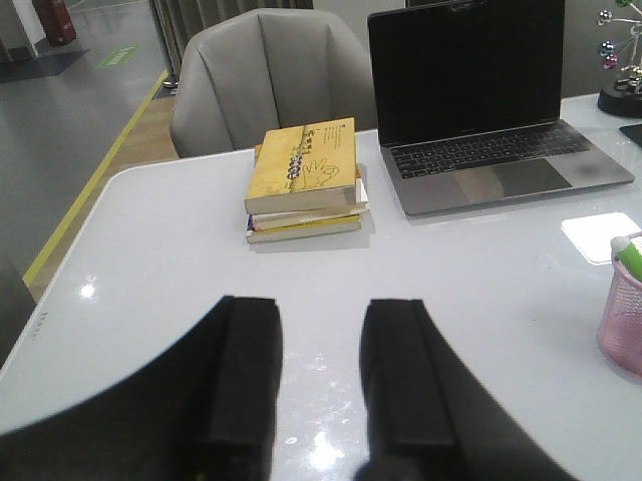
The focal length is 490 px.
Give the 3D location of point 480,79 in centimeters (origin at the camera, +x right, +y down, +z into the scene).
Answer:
(25.2, -22.0, 78.5)

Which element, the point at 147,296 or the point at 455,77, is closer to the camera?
the point at 147,296

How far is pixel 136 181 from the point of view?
853mm

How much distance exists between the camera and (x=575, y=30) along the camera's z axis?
1.040 meters

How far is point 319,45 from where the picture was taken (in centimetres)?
110.0

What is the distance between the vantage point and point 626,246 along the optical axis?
39.4 centimetres

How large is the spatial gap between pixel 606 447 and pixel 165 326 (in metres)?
0.431

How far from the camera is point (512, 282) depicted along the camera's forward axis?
53.4 centimetres

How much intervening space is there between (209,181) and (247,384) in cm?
76.2

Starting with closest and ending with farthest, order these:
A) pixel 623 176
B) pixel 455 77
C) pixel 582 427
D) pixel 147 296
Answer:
pixel 582 427 → pixel 147 296 → pixel 623 176 → pixel 455 77

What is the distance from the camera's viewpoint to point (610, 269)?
530 mm

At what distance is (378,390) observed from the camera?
8.4 cm

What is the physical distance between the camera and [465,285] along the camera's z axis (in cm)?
54.0

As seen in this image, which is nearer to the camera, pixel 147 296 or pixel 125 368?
pixel 125 368

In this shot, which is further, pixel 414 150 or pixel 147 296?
pixel 414 150

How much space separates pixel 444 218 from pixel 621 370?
0.889ft

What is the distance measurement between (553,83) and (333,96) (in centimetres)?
48.2

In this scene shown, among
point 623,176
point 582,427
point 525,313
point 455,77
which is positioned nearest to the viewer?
point 582,427

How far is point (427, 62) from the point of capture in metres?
0.768

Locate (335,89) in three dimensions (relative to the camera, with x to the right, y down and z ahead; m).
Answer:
(0.031, -0.292, 1.115)

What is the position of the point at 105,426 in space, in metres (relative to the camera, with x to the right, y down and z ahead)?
(-0.029, 0.028, 0.066)

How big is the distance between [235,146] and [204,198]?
38.8 cm

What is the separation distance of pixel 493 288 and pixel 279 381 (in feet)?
1.549
